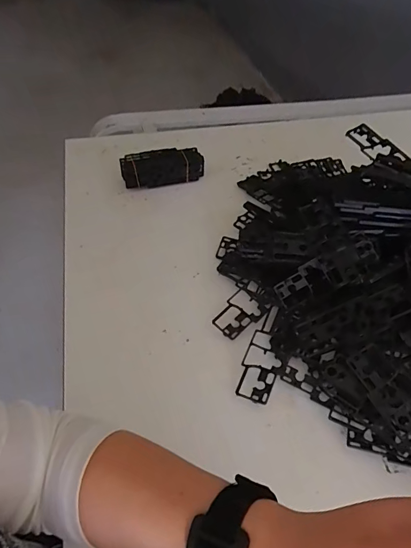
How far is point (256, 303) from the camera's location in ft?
1.582

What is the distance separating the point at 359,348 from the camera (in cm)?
39.3

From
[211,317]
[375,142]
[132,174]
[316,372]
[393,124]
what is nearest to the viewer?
[316,372]

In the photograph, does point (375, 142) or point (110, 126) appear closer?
point (375, 142)

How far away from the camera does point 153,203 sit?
2.057 ft

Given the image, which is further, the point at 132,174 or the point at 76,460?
the point at 132,174

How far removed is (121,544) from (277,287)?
29.6 cm

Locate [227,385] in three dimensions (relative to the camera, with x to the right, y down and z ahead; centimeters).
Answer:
(2.3, 11.7, 41.6)

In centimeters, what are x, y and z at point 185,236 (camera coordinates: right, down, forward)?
(-2.9, -5.3, 56.9)

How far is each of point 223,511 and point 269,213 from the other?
1.424 feet

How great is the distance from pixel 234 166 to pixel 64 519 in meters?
0.570

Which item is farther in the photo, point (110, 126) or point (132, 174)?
point (110, 126)

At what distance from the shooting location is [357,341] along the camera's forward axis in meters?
0.400

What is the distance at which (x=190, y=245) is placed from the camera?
558mm

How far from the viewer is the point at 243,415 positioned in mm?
400

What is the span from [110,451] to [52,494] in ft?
0.159

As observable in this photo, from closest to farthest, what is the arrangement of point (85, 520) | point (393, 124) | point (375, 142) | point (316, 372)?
1. point (85, 520)
2. point (316, 372)
3. point (375, 142)
4. point (393, 124)

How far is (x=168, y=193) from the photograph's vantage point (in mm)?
651

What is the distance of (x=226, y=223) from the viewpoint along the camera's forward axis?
580 mm

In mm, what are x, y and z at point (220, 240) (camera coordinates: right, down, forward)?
(21, -49, 566)

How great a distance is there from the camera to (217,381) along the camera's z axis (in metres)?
0.420

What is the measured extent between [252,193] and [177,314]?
10.28 inches

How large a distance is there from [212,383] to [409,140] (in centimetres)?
63.6
